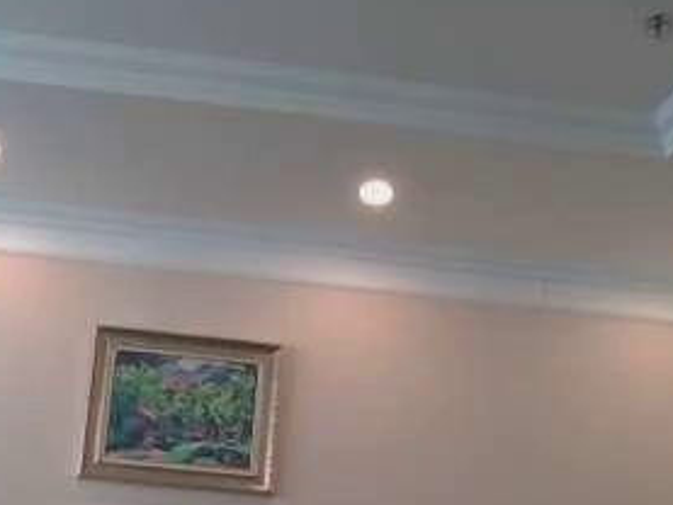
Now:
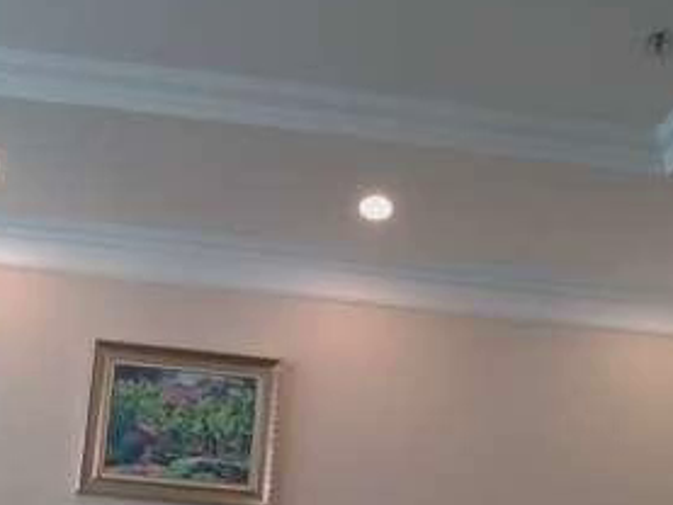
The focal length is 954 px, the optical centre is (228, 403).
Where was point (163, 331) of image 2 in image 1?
[165, 317]
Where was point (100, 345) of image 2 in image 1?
[102, 331]
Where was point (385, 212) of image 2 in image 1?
[385, 197]
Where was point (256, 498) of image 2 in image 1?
[257, 483]
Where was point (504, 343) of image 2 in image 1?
[504, 329]
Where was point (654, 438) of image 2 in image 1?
[654, 424]
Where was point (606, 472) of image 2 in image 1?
[605, 457]
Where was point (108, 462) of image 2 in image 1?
[109, 447]
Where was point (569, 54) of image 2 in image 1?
[569, 36]
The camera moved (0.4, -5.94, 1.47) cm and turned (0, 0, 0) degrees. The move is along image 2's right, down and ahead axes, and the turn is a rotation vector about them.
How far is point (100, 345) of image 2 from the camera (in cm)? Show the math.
Match in image 1: (102, 331)
Lens distortion: small
Corrected for the turn = (102, 331) rotated by (0, 0, 0) degrees = (102, 331)
Parallax in y = 331 − 345 = -14 px
Pixels from centre = 331 − 403 = -72 px
Depth = (focal length × move down − pixels from centre × move ahead) / parallax = (954 × (-5.94) − (-72) × 1.47) / (-14) = (-5666.76 − (-105.84)) / (-14) = -5560.92 / (-14) = 397.2 cm
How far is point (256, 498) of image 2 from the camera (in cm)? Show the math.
Match in image 1: (257, 483)
Lens distortion: small
Corrected for the turn = (257, 483) rotated by (0, 0, 0) degrees = (257, 483)
Parallax in y = 483 − 498 = -15 px
Pixels from centre = 483 − 403 = 80 px
Depth = (focal length × move down − pixels from centre × move ahead) / parallax = (954 × (-5.94) − 80 × 1.47) / (-15) = (-5666.76 − 117.6) / (-15) = -5784.36 / (-15) = 385.6 cm
